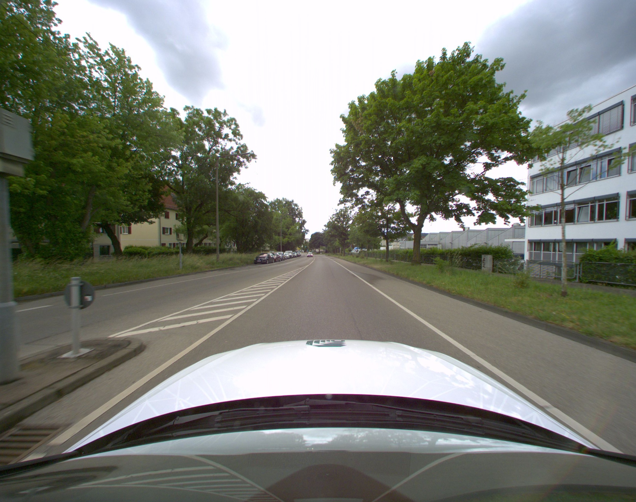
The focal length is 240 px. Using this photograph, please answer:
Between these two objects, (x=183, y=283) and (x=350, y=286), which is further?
(x=183, y=283)

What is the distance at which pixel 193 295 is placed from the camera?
30.2 ft

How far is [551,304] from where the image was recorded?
5592 millimetres

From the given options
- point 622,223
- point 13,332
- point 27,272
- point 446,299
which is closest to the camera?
point 13,332

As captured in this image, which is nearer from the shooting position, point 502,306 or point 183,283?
point 502,306

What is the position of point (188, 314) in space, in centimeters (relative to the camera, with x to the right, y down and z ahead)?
(-348, 166, 619)

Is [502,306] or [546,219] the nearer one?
[502,306]

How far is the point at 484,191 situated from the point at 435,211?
116 inches

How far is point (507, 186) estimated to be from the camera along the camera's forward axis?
13026 millimetres

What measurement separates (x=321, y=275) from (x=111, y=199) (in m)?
12.7

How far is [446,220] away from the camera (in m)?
16.1

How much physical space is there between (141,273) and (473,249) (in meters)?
22.6

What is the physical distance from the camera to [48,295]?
9.10 metres

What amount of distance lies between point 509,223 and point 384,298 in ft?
35.9

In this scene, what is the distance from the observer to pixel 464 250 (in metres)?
19.5

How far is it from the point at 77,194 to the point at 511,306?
64.9ft

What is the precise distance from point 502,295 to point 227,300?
27.0 feet

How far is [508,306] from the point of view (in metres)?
5.61

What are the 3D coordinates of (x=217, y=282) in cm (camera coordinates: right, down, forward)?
(-576, 176, 1309)

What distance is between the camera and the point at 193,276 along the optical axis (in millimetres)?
16808

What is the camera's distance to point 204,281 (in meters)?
13.6

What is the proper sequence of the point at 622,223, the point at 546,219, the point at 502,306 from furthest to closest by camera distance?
the point at 546,219 > the point at 622,223 > the point at 502,306

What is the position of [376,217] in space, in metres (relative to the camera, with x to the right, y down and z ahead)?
(5.52, -3.21, 24.30)
